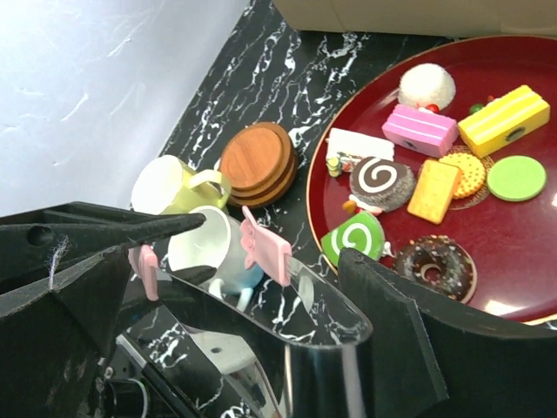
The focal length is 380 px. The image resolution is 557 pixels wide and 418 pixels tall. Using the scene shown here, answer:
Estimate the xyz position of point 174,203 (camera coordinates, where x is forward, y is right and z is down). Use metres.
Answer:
(0.423, -0.119, -0.006)

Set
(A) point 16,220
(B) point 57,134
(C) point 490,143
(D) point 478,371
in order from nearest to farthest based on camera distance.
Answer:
1. (D) point 478,371
2. (A) point 16,220
3. (C) point 490,143
4. (B) point 57,134

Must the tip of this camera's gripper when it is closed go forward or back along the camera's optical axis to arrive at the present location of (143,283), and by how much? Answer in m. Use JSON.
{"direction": "forward", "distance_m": 0.023}

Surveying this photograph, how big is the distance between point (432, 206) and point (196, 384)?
1.094 ft

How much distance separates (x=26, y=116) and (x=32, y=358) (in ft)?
1.901

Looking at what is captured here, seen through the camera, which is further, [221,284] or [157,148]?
[157,148]

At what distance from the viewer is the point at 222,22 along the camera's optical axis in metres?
0.702

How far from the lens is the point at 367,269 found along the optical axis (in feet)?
0.389

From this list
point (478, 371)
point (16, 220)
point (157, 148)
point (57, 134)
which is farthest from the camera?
point (157, 148)

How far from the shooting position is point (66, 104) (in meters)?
0.567

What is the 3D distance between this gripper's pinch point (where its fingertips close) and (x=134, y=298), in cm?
5.8

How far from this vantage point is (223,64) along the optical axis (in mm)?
666

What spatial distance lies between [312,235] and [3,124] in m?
0.465

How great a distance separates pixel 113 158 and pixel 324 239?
453 millimetres

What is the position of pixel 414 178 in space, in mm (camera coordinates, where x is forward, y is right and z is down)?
(407, 141, -31)

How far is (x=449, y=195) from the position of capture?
36.3cm

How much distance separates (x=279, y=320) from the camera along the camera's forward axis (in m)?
0.425

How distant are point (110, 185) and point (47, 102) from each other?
0.574 ft

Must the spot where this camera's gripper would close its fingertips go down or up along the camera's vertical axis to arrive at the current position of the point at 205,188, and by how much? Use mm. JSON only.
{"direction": "up", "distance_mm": 44}

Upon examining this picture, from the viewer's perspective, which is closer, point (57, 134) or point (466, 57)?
point (466, 57)

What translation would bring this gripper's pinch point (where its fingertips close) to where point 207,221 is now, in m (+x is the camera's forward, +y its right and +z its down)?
(0.282, -0.063, -0.004)

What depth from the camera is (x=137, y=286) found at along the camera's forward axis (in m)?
0.180

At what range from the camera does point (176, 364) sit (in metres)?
0.469

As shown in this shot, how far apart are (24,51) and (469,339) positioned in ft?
2.088

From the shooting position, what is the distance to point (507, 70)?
40.7 centimetres

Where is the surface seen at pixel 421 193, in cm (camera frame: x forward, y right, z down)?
(38.0, 13.9, -1.5)

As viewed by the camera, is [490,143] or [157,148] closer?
[490,143]
